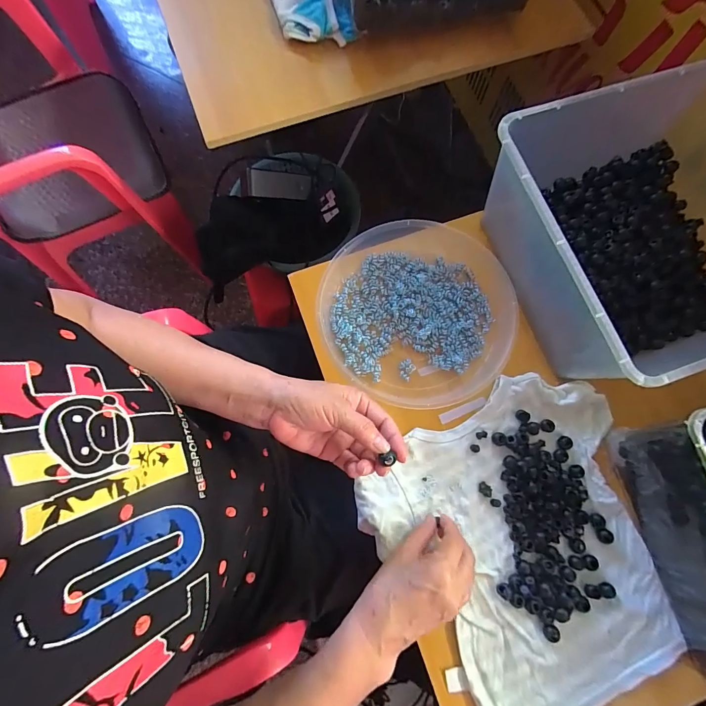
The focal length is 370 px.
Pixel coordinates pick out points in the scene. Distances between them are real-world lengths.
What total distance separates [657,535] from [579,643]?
147mm

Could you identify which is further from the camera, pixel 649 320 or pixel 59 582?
pixel 649 320

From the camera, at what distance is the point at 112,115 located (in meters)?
0.765

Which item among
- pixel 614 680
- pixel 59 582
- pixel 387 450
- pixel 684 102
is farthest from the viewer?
pixel 684 102

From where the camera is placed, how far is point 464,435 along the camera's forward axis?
1.419 feet

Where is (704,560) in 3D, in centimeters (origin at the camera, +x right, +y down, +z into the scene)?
(36.9, 21.9, 38.4)

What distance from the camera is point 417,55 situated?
0.508 meters

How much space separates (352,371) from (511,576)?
0.922 feet

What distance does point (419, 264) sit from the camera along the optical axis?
1.568ft

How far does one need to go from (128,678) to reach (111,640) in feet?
0.082

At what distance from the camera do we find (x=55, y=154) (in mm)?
546

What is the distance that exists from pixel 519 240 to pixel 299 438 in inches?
16.16

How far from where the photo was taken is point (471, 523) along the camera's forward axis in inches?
16.00

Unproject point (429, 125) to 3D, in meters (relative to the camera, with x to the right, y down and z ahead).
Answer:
(0.244, -0.727, 1.167)

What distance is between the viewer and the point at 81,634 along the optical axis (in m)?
0.187

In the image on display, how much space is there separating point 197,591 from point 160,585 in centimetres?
3.3

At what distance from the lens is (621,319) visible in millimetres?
443

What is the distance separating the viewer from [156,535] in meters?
0.241

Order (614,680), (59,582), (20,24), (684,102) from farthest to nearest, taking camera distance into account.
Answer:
(20,24) → (684,102) → (614,680) → (59,582)

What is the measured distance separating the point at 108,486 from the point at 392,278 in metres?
0.368

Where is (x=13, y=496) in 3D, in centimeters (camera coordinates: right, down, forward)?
(-16.2, 6.8, 17.4)

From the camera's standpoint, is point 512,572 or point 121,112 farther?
point 121,112

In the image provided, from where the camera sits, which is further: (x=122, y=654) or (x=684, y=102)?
(x=684, y=102)
